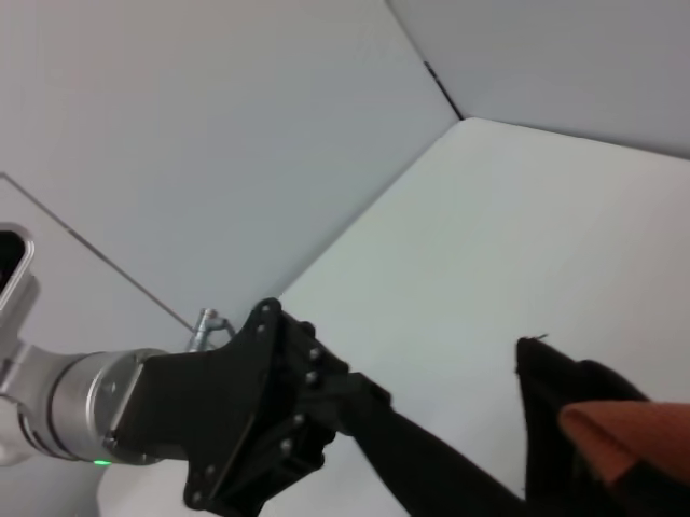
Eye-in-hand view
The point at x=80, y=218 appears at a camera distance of 65 cm.
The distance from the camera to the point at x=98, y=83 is 62 cm.
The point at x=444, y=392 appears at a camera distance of 50 cm.
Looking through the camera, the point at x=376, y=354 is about 57 cm away.
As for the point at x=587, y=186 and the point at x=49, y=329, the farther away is the point at x=49, y=329.
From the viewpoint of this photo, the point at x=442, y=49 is 70 cm away.
